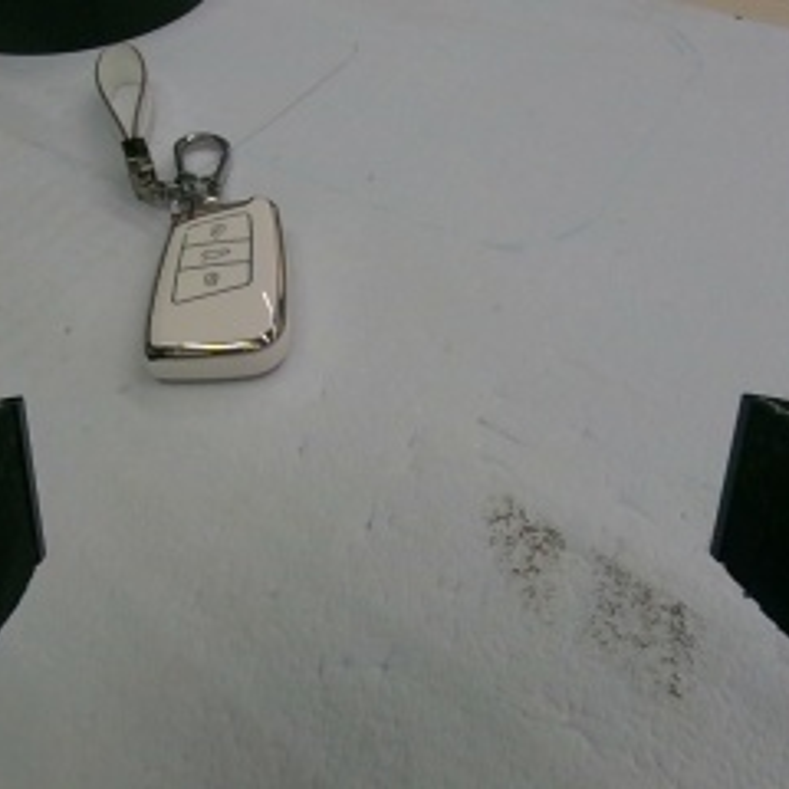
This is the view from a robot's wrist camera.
How wide should I open the fingers to get around the white key fob @ (218, 333)? Report lengths in millimetres. -> 36mm
Tell me: the white key fob @ (218, 333) or the grey metal key clip @ (189, 192), which is nearer the camera? -> the white key fob
Measure the white key fob @ (218, 333) to the grey metal key clip @ (189, 192), straight line. Report lengths in millimetres. -> 77mm
